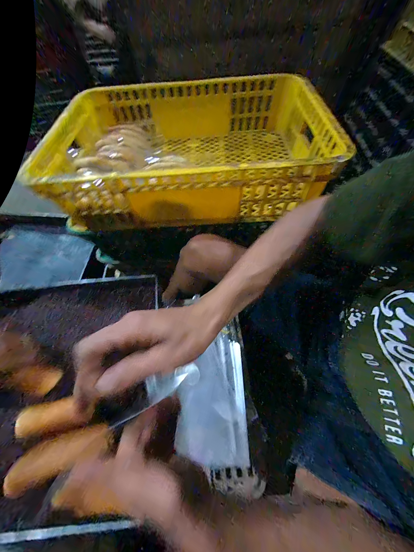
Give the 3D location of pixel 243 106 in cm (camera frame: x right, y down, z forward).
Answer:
(10.9, -51.2, 57.3)

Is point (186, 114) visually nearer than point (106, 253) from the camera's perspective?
No

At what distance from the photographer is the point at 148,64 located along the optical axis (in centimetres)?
63.1

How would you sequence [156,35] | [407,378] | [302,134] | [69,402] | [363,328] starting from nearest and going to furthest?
[407,378], [363,328], [69,402], [302,134], [156,35]

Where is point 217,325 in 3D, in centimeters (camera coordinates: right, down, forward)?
(1.1, 5.2, 19.9)

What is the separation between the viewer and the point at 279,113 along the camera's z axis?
0.594 m

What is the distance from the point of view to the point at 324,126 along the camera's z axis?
0.403 meters

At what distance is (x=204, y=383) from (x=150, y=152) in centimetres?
65.3

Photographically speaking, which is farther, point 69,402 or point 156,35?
point 156,35

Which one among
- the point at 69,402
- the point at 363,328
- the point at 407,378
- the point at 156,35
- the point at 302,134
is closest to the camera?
the point at 407,378

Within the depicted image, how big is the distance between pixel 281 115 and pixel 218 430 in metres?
0.867

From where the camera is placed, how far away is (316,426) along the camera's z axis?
311 millimetres

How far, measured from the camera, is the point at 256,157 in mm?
557

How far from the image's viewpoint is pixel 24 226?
764 mm

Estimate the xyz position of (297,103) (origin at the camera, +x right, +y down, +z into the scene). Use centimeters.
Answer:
(26.4, -50.3, 55.5)

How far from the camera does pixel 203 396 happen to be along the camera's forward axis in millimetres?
395

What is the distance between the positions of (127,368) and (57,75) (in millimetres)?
1075

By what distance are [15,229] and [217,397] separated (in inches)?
37.90

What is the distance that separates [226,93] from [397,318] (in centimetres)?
67.9

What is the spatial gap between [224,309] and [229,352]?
264mm

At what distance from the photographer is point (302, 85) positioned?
1.635 ft

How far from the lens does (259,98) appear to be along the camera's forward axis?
551 mm

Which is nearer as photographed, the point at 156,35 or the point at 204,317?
the point at 204,317
